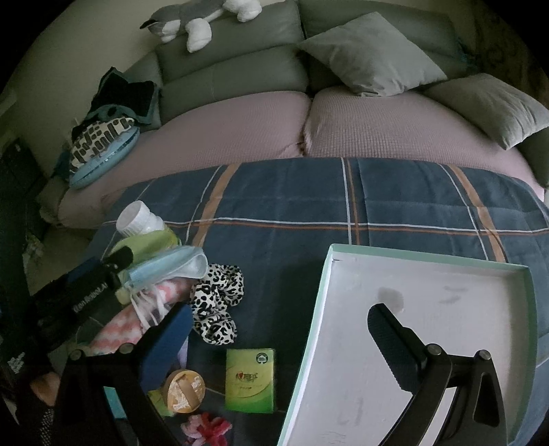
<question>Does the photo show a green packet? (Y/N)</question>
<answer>Y</answer>
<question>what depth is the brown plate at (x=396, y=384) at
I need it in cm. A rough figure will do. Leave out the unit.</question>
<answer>Not in frame</answer>
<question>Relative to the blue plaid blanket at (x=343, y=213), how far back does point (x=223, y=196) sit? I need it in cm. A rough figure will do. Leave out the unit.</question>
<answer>6</answer>
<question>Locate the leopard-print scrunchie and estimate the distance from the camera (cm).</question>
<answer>(x=217, y=298), 20 centimetres</answer>
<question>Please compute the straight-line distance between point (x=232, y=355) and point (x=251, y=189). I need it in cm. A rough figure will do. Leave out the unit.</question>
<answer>24</answer>
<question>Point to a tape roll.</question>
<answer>(x=183, y=392)</answer>
